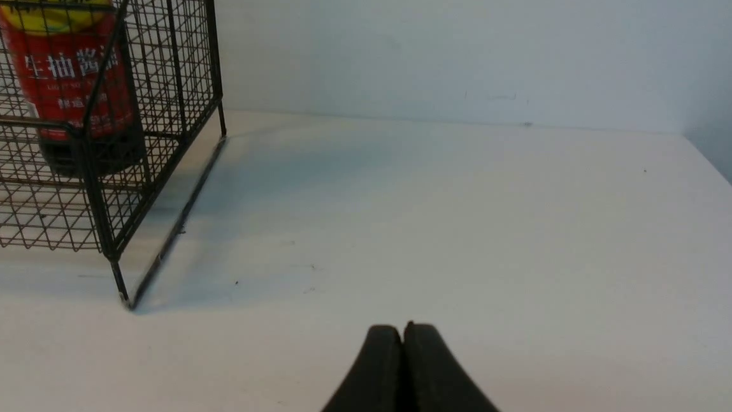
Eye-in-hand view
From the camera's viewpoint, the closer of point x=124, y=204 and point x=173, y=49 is point x=124, y=204.
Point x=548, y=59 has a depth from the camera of 53.2 cm.
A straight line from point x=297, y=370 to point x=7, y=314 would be 18.1 cm long.
